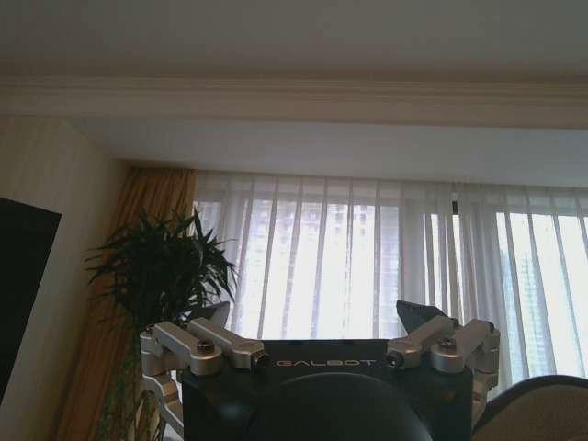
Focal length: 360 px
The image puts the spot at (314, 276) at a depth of 8.4 feet.
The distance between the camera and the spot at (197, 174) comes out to 9.3 feet.
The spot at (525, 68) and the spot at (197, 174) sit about 7.3 feet from each other.
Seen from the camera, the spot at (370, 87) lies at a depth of 6.3 feet.
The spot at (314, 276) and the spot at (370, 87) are 4.2 feet apart.
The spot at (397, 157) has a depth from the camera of 7.4 feet.
